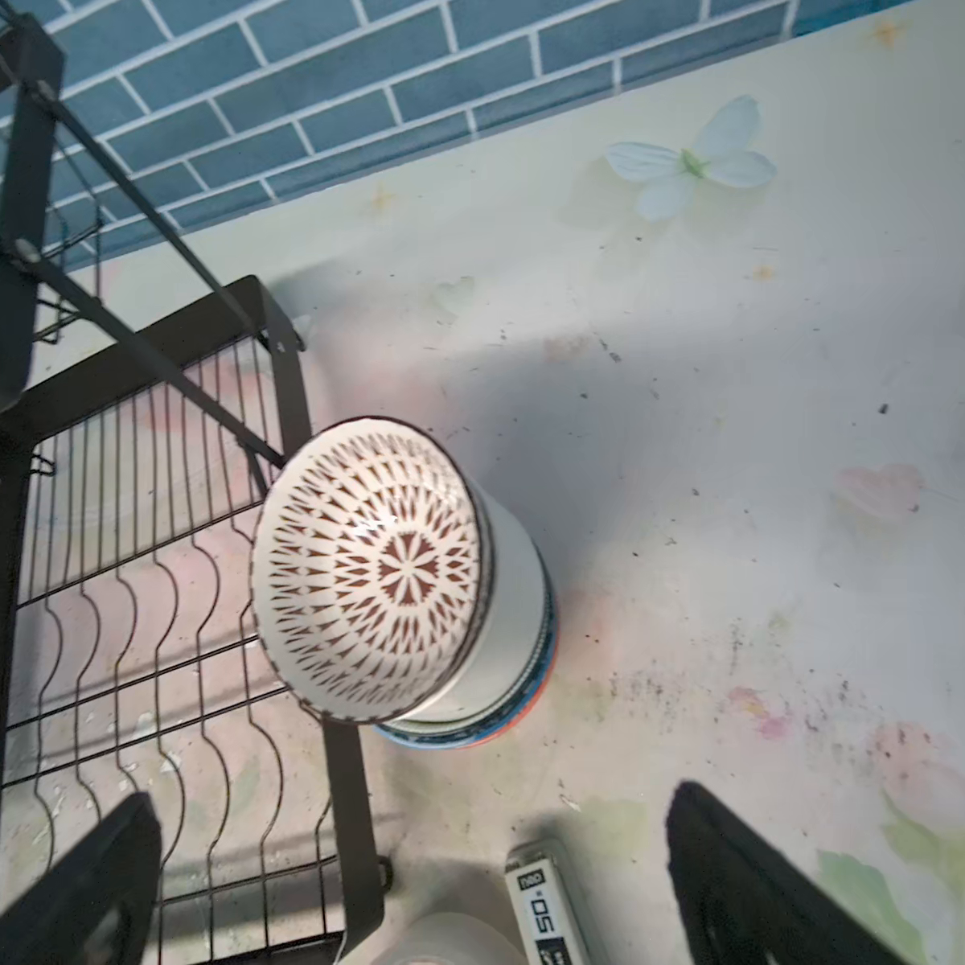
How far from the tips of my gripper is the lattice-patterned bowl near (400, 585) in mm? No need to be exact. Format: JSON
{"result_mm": 165}
